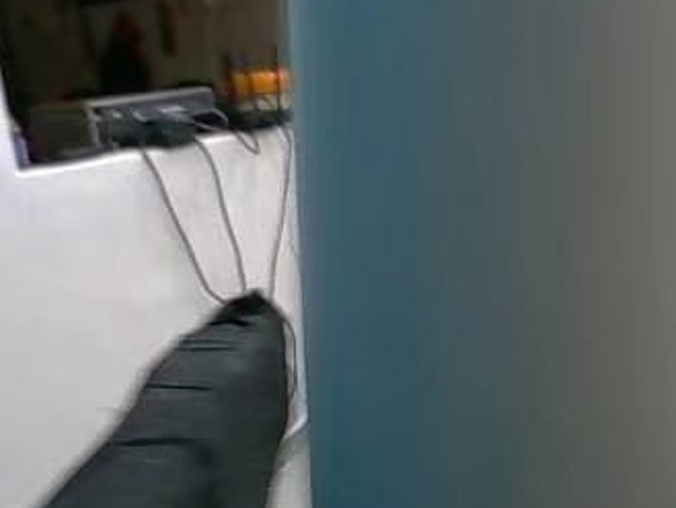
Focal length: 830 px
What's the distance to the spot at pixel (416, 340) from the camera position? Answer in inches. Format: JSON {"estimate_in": 2.7}
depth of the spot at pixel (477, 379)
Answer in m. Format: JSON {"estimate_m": 0.067}
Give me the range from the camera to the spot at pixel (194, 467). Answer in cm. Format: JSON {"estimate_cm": 7.0}
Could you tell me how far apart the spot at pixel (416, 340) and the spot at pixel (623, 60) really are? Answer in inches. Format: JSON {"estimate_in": 1.1}
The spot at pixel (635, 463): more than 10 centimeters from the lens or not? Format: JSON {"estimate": false}
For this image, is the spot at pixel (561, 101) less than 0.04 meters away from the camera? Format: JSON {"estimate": false}
